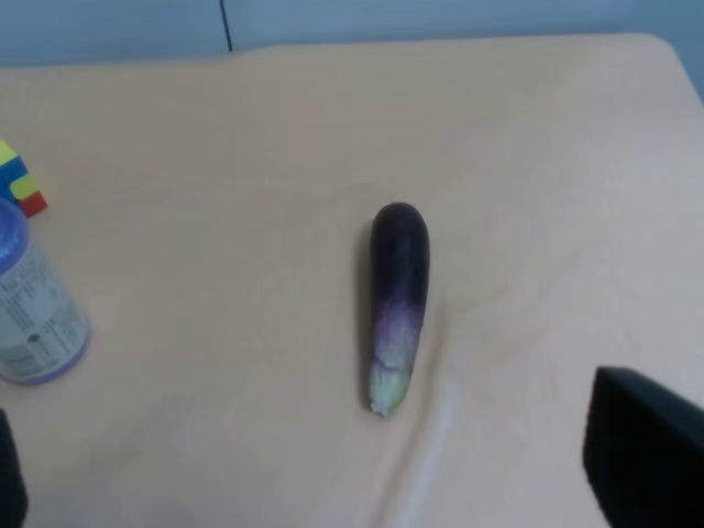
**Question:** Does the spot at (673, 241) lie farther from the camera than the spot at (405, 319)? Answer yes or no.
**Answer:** yes

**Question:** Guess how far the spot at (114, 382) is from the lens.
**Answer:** From where the picture was taken, the spot at (114, 382) is about 43.5 cm away.

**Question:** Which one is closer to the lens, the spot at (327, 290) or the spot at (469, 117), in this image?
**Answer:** Between the spot at (327, 290) and the spot at (469, 117), the one closer to the camera is the spot at (327, 290).

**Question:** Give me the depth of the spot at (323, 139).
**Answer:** The depth of the spot at (323, 139) is 57.5 cm.

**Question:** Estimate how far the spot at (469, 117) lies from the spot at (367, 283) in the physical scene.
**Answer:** The distance from the spot at (367, 283) to the spot at (469, 117) is 20.1 cm.

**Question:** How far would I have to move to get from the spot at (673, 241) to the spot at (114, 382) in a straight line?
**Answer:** The straight-line distance between the spot at (673, 241) and the spot at (114, 382) is 40.1 cm.

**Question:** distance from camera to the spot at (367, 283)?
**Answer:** From where the picture was taken, the spot at (367, 283) is about 47.8 cm away.

